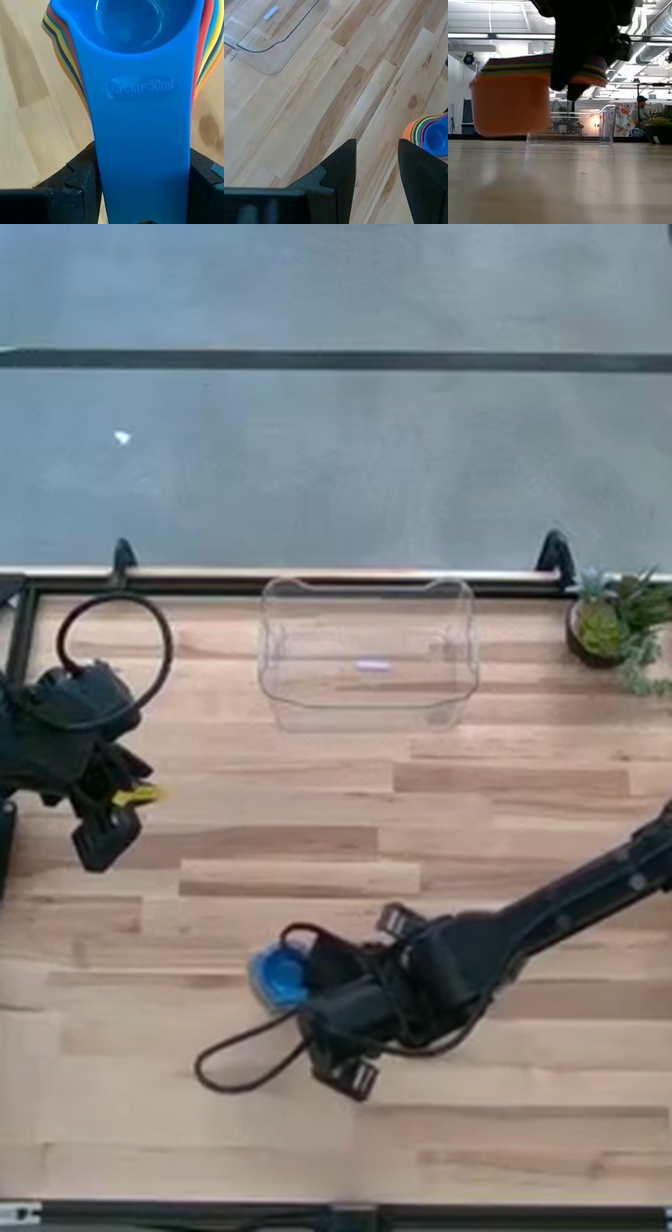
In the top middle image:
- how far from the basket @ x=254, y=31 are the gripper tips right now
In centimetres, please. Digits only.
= 43.3
